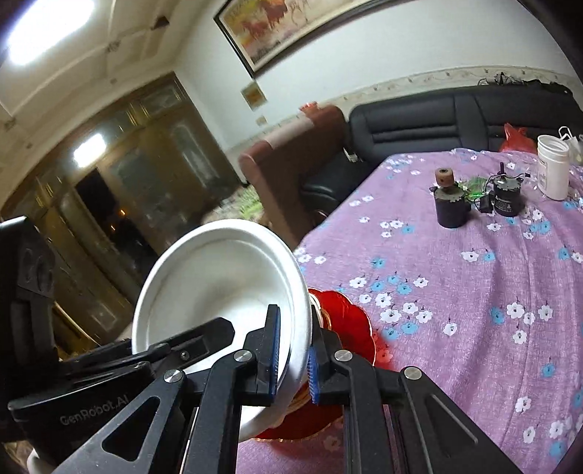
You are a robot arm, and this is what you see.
Point (x=330, y=89) appears at a camera distance of 5.2 ft.
Measured from the camera, the closer of point (x=247, y=104) and point (x=316, y=107) is point (x=316, y=107).
The z-distance from the camera to point (x=336, y=301) is 0.9 ft.
The z-distance from the camera to point (x=305, y=167) is 4.8 ft.
Weighing point (x=466, y=332) against point (x=440, y=323) for camera distance, the nearer is point (x=466, y=332).
The 3D distance between point (x=466, y=332) and point (x=247, y=104) comes to 9.0 ft.
